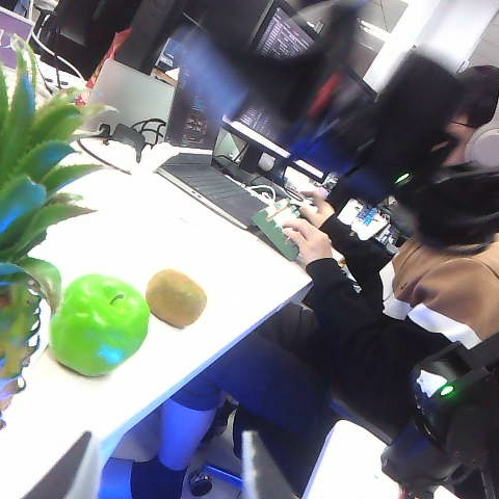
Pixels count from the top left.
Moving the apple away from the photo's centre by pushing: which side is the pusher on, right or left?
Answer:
right
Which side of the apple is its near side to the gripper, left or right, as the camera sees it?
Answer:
right
